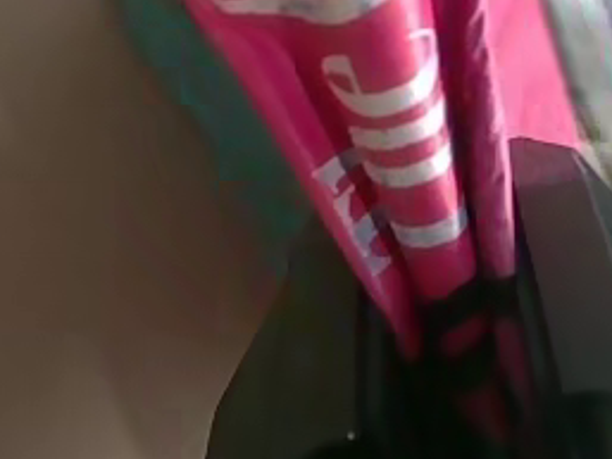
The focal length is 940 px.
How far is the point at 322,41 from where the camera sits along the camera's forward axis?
0.060 m

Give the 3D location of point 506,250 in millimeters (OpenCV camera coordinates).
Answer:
(15, 2, 70)

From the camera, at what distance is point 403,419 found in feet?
0.224

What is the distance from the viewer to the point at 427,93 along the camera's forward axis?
0.196ft

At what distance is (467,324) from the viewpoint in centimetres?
7.1

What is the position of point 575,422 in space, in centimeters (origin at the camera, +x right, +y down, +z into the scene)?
(1.8, 1.3, 6.2)

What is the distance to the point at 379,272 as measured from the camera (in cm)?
6.7

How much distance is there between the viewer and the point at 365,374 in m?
0.065

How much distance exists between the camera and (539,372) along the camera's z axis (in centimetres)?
6.4

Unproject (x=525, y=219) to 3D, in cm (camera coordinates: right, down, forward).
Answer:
(1.7, -0.1, 7.1)

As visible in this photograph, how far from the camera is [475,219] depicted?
0.069 metres

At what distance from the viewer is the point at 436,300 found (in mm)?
71
